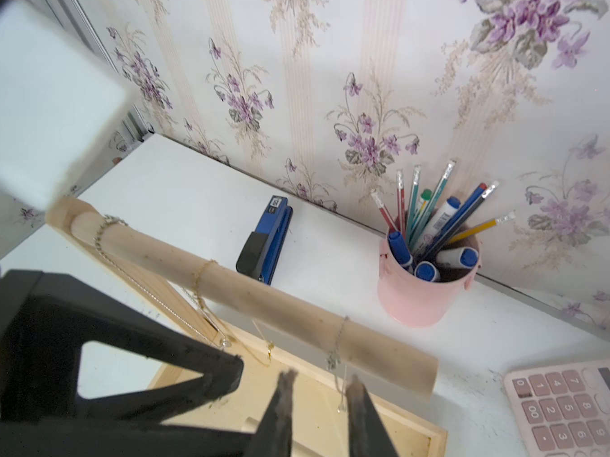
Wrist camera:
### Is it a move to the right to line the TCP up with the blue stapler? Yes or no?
no

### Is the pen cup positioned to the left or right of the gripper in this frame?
right

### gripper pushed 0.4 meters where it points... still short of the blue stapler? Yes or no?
no

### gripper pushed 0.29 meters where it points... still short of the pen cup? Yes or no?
no

